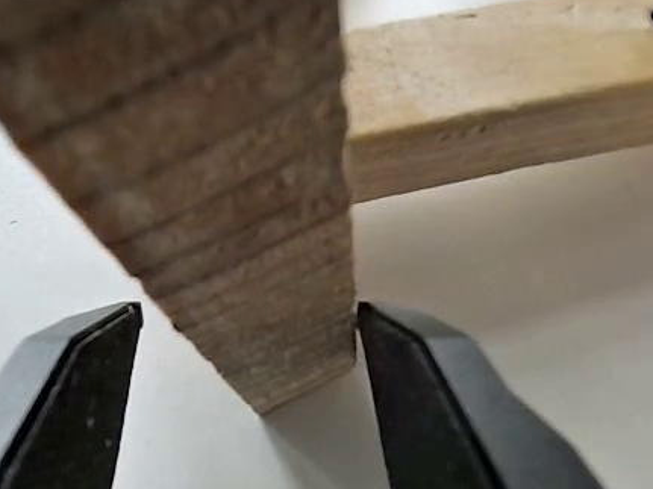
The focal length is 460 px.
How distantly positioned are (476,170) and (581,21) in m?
0.048

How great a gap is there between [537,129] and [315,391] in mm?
84

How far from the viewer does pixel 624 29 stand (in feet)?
0.441

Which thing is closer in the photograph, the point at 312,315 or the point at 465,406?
the point at 465,406

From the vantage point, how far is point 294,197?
0.064 meters

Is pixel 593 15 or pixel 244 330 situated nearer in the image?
pixel 244 330

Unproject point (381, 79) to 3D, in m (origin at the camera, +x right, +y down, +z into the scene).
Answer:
(0.012, -0.039, 0.116)

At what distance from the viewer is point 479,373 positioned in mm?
67

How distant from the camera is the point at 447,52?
0.407 feet

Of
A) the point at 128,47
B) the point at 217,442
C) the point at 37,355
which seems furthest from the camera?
the point at 217,442

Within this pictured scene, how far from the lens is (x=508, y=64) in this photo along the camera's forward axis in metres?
0.123

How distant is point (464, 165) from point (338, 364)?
0.058m

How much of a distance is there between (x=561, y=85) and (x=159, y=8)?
10.6cm

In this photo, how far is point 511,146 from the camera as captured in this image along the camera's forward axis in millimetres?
123

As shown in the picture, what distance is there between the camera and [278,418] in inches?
4.48

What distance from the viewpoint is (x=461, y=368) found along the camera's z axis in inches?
2.65

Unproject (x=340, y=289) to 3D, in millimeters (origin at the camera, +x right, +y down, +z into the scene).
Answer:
(2, 9, 86)

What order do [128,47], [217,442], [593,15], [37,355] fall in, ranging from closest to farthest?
[128,47]
[37,355]
[217,442]
[593,15]

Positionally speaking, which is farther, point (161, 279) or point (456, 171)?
point (456, 171)

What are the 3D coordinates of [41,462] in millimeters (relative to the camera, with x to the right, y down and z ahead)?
(-37, 28, 53)

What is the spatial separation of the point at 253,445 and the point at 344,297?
0.165 ft

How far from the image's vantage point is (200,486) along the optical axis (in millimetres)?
104

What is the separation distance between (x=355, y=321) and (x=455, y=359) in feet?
0.104
